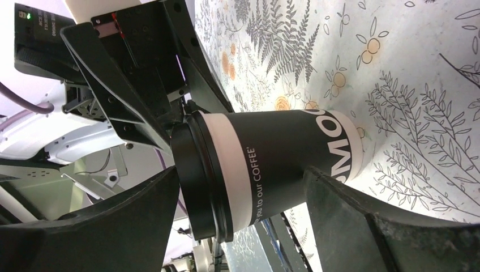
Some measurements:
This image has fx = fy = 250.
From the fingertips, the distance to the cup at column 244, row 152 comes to 1.5cm.
